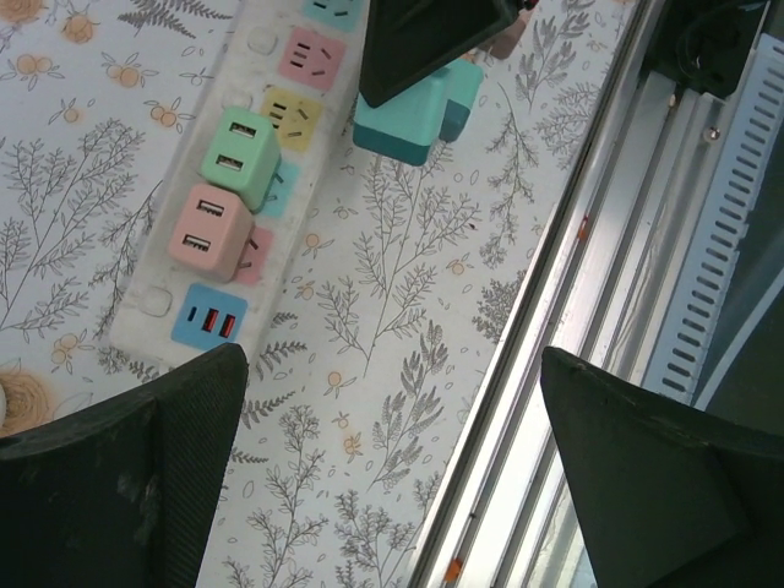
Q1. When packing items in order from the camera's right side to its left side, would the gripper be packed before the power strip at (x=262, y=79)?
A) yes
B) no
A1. A

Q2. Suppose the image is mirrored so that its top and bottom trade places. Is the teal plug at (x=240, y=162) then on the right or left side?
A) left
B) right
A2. A

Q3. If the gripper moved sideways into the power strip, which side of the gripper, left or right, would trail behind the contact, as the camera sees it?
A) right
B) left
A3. A

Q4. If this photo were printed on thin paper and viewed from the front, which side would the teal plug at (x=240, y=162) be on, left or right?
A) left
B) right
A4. A

